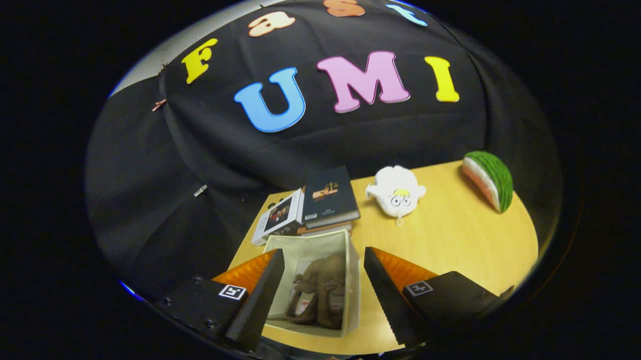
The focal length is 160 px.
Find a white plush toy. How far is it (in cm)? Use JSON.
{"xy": [397, 191], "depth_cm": 46.4}
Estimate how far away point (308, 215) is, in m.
0.474
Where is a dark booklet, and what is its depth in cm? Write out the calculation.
Location: (330, 208)
Endpoints: (303, 203), (353, 191)
Apparent size = sqrt((353 - 303)**2 + (203 - 191)**2) = 51 px
Physical size ~ 16.3 cm
Depth = focal length * physical size / apparent size = 160 * 16.3 / 51 = 51.1 cm
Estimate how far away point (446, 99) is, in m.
0.522
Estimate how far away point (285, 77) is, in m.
0.544
